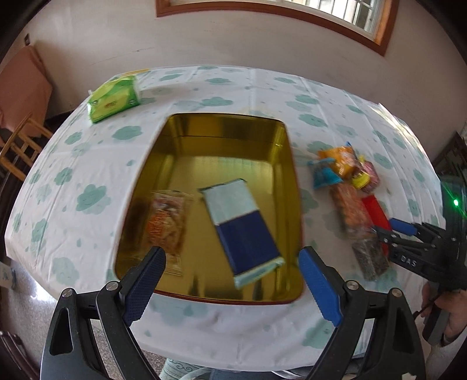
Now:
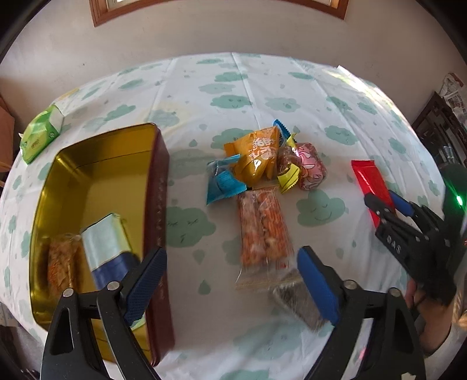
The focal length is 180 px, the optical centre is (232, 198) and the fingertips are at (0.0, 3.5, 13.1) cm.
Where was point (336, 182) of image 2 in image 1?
[382, 192]
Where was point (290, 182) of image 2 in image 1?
[362, 183]
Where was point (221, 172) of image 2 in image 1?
[325, 167]
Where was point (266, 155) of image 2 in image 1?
[351, 163]
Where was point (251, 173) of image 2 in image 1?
[339, 173]
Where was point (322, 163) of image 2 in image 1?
[378, 176]
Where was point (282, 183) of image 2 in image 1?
[355, 183]
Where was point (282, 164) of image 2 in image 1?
[357, 171]
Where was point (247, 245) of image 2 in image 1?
[348, 213]
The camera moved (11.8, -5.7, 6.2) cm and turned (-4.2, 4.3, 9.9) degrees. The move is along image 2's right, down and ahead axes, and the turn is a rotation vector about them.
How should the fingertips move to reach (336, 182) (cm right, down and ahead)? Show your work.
Match in image 1: (382, 192)
Lens distortion: too large to triangulate
Depth by eye ≈ 20.3 cm
Right of the camera ≈ 13.4 cm
Down from the camera ≈ -2.0 cm
Offset = (right, down, depth) − fingertips = (13.4, -2.0, 20.3) − (0.0, 3.5, 13.1) = (13.4, -5.5, 7.2) cm
Would closing now pinch that exact spot? no
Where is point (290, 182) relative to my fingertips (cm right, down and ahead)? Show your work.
Match in image 1: (362, 183)
Lens distortion: too large to triangulate
Depth by eye ≈ 17.7 cm
Right of the camera ≈ 6.0 cm
Down from the camera ≈ -1.6 cm
Offset = (right, down, depth) − fingertips = (6.0, -1.6, 17.7) − (0.0, 3.5, 13.1) = (6.0, -5.1, 4.6) cm
Would closing now pinch that exact spot? no
